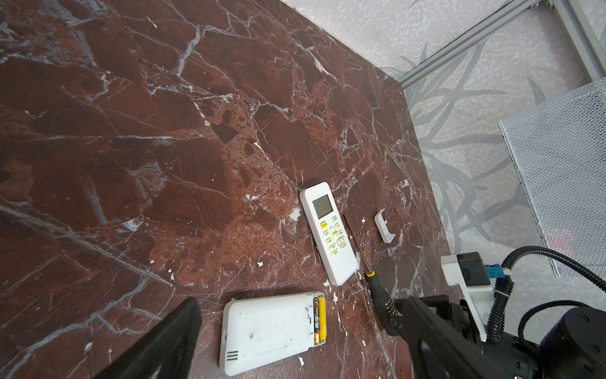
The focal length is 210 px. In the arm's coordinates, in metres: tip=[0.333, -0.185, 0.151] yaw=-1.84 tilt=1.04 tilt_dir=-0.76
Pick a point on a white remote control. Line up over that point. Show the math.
White remote control: pixel (331, 238)
Where the gripper would land: (202, 298)
Offset right in the image: about 0.154 m
Offset up in the image: about 0.064 m
Image right, in the arm's axes = (cos(yaw), sin(yaw)) = (cos(-1.84), sin(-1.84)) = (-0.266, -0.964)
Image up, in the arm's axes = (-sin(yaw), cos(yaw)) = (0.964, -0.266)
Move = offset right * image right + offset up * image up = 0.154 * (-0.266, -0.964) + 0.064 * (0.964, -0.266) = (0.021, -0.165) m
New position = tip + move = (0.333, -0.185) + (0.021, -0.165) = (0.354, -0.350) m
Distance to move = sqrt(0.021^2 + (-0.165)^2) = 0.166 m
Lined up already (within 0.02 m)? 0.166 >= 0.02, so no
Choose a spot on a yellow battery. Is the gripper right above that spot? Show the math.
Yellow battery: pixel (323, 302)
Where the gripper would land: (202, 298)
Offset right in the image: about 0.142 m
Offset up in the image: about -0.008 m
Image right, in the arm's axes = (cos(yaw), sin(yaw)) = (cos(-1.84), sin(-1.84)) = (-0.266, -0.964)
Image up, in the arm's axes = (-sin(yaw), cos(yaw)) = (0.964, -0.266)
Move = offset right * image right + offset up * image up = 0.142 * (-0.266, -0.964) + (-0.008) * (0.964, -0.266) = (-0.045, -0.135) m
New position = tip + move = (0.333, -0.185) + (-0.045, -0.135) = (0.288, -0.320) m
Distance to move = sqrt((-0.045)^2 + (-0.135)^2) = 0.142 m
Lined up (within 0.02 m)? 0.142 >= 0.02, so no
